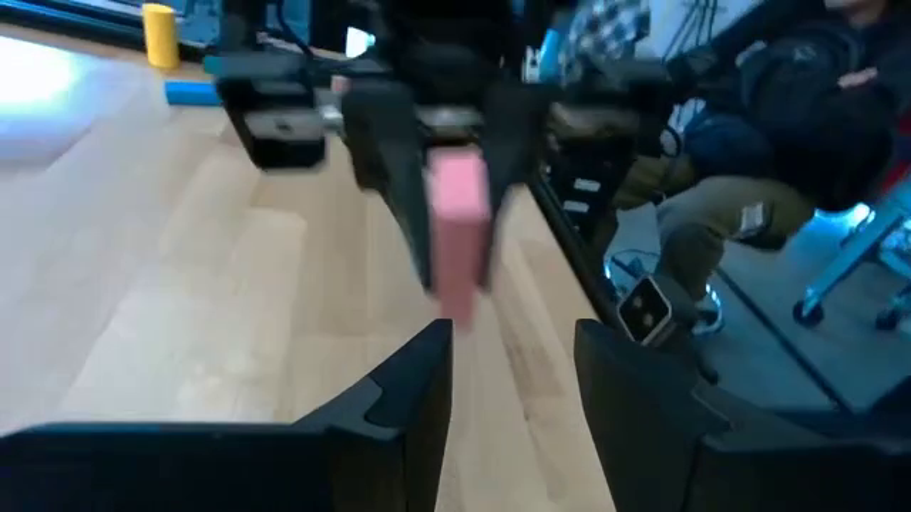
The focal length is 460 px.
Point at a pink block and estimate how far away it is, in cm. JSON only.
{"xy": [460, 204], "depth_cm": 14.3}
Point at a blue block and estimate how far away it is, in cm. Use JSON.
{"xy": [185, 93], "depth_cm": 45.5}
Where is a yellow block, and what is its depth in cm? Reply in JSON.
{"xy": [165, 34], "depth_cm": 50.2}
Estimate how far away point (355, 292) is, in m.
0.32
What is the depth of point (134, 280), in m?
0.27
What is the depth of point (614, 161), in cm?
71.6
